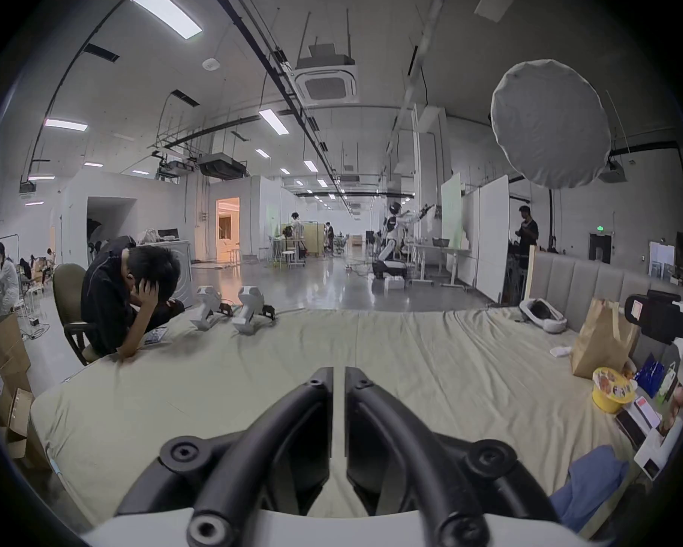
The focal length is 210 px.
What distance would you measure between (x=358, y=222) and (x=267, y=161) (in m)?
3.986

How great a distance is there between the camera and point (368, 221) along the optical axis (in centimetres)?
703.3

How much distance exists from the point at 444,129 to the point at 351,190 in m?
3.797

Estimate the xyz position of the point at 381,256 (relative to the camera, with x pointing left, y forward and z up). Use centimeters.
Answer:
(-83.2, 434.1, 34.6)

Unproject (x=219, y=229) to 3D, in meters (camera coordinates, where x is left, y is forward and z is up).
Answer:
(4.349, 6.747, 1.613)

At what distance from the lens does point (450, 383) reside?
47.2 cm

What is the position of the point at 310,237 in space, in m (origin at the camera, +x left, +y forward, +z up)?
(1.008, 6.852, 1.185)

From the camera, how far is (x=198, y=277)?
14.626 ft

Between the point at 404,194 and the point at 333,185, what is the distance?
2473 millimetres

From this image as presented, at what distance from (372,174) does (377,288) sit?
5.212 meters

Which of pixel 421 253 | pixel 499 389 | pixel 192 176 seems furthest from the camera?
pixel 192 176

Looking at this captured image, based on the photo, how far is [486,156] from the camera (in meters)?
5.500

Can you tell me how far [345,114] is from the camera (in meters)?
5.398

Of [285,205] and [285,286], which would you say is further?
[285,205]

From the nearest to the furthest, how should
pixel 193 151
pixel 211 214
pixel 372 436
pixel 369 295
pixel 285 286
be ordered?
pixel 372 436
pixel 369 295
pixel 285 286
pixel 193 151
pixel 211 214

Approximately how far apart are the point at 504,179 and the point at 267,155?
7.149 metres

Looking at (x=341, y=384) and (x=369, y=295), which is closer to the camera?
(x=341, y=384)

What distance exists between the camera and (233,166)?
18.715 feet

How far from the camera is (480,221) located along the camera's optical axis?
3.022m

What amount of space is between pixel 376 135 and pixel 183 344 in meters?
7.453

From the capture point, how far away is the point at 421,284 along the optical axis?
3.831 meters

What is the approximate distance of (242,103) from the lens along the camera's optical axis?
352.7cm

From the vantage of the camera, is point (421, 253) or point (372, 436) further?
point (421, 253)
